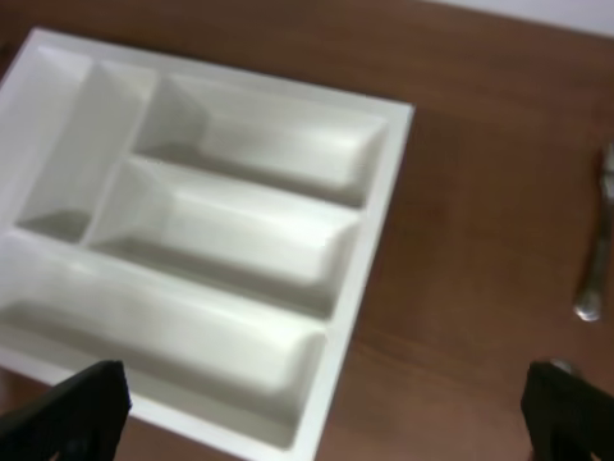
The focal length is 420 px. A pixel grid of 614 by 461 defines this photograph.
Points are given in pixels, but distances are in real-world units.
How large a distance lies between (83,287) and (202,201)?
14.7 centimetres

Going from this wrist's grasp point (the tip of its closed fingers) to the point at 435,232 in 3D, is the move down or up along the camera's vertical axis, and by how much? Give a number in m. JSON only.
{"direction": "up", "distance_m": 0.033}

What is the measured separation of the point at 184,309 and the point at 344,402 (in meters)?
0.17

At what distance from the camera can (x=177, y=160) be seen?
45.2cm

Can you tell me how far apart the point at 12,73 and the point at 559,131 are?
59.7 cm

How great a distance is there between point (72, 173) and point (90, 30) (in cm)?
21.4

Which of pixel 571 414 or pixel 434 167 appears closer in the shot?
pixel 571 414

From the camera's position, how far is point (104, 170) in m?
0.47

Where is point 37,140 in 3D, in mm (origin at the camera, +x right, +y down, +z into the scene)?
(-316, -106, 494)

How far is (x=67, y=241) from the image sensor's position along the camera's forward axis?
15.70 inches

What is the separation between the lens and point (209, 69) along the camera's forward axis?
1.415 ft

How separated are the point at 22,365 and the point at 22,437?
36.3cm

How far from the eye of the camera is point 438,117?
442mm

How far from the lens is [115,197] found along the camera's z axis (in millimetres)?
415

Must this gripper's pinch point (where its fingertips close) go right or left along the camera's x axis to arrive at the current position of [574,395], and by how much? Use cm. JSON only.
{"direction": "right", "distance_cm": 4.6}

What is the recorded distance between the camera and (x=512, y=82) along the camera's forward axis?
0.45 m

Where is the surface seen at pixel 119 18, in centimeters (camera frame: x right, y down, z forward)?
(-24.0, -27.2, 53.5)

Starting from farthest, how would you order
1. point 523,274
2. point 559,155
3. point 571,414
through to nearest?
1. point 559,155
2. point 523,274
3. point 571,414

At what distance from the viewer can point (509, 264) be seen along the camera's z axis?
1.266ft

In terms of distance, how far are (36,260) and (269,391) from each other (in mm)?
273

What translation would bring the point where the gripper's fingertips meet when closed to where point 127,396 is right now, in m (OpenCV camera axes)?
(-0.044, 0.004, 0.002)

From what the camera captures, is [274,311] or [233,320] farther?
[233,320]

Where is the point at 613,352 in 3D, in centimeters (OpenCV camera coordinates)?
(26.9, 10.7, 35.2)

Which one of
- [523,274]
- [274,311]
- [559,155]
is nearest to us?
[274,311]

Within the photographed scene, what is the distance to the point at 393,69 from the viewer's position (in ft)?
1.53

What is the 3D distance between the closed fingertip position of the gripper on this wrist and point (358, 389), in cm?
29.7

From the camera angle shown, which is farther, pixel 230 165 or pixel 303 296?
pixel 230 165
